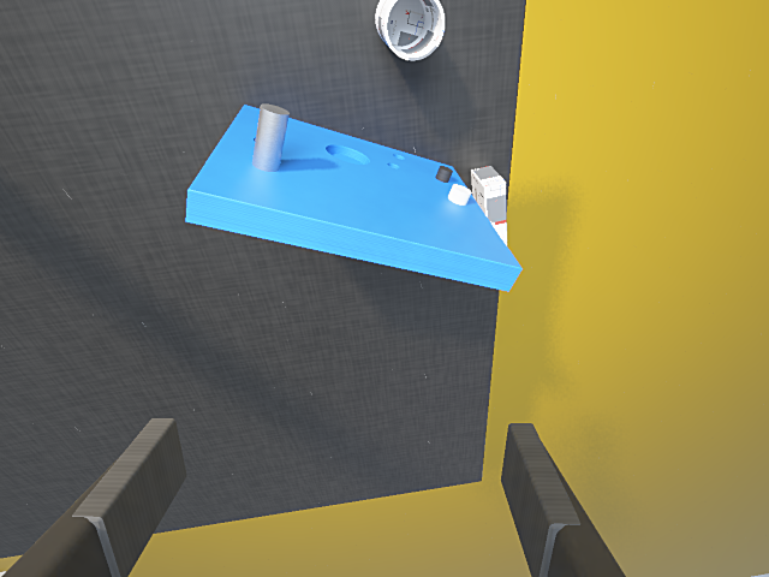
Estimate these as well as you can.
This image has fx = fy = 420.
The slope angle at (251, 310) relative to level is 0 deg.
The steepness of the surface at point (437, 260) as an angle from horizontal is 0 deg.
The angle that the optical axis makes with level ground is 53 deg.
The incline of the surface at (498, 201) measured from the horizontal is 0 deg.
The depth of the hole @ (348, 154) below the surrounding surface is 0.3 inches.
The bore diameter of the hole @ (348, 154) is 1.6 inches.
